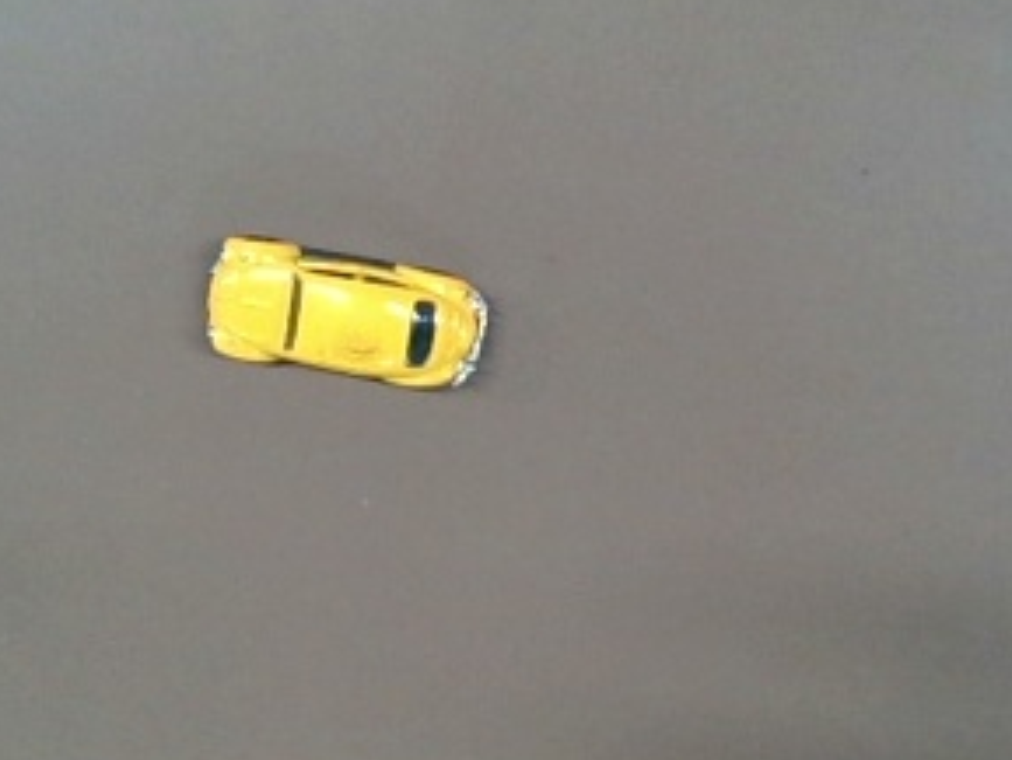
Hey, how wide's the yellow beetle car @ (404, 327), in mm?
~44 mm
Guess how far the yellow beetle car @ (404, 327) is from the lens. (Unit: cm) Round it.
~51 cm
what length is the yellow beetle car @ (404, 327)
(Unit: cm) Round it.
~11 cm
